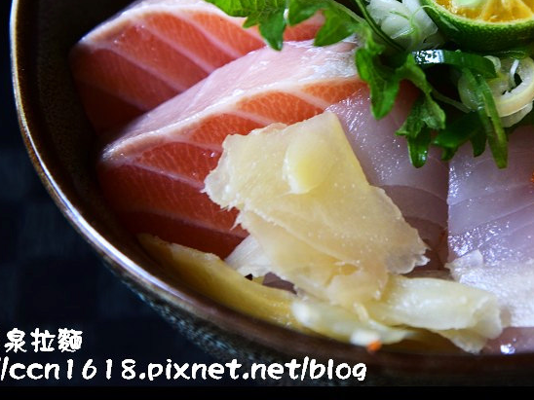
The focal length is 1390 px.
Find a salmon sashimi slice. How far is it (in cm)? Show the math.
Pixel: (199, 135)
Endpoints: (119, 215), (351, 43)
Size in the image = √((351 − 119)² + (215 − 43)²) = 289 px
Physical size ≈ 5.1 cm
Distance = focal length × physical size ÷ size in the image = 1390 × 5.1 ÷ 289 = 24.5 cm
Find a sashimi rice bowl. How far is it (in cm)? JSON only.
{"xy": [456, 52], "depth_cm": 23.8}
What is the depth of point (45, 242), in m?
0.289
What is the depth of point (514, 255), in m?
0.236
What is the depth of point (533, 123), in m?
0.244
